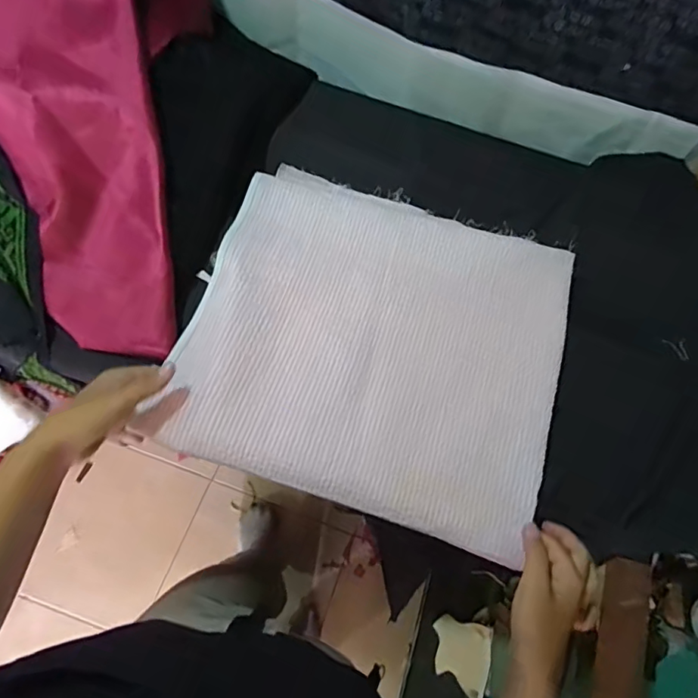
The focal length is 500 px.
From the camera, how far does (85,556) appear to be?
124.2 cm

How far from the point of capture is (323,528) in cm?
130.5

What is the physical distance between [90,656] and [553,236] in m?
0.629

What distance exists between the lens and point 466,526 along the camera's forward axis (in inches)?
18.03

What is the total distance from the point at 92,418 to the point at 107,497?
1.040m

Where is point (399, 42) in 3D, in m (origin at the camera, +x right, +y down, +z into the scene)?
(0.086, -0.513, 0.865)

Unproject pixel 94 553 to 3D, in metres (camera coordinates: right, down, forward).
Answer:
(-0.636, 0.515, 1.248)

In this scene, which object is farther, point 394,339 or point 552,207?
point 552,207

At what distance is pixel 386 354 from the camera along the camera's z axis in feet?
1.721

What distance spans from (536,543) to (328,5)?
87.4cm

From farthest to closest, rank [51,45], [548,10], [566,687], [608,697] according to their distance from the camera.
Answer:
[548,10] > [566,687] > [51,45] > [608,697]

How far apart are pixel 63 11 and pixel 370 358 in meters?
0.480

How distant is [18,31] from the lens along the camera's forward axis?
510 mm

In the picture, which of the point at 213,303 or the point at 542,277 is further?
the point at 542,277

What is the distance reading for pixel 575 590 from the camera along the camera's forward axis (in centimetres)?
40.8

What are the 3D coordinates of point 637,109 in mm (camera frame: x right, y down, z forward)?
(450, -371, 790)

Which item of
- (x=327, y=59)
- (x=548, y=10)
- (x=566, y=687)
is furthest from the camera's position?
(x=327, y=59)

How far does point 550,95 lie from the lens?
0.806 meters

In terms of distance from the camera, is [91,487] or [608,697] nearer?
[608,697]

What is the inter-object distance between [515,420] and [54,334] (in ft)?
1.541

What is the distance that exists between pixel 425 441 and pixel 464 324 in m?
0.140

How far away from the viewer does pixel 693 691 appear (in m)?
0.674

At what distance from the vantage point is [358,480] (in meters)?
0.470
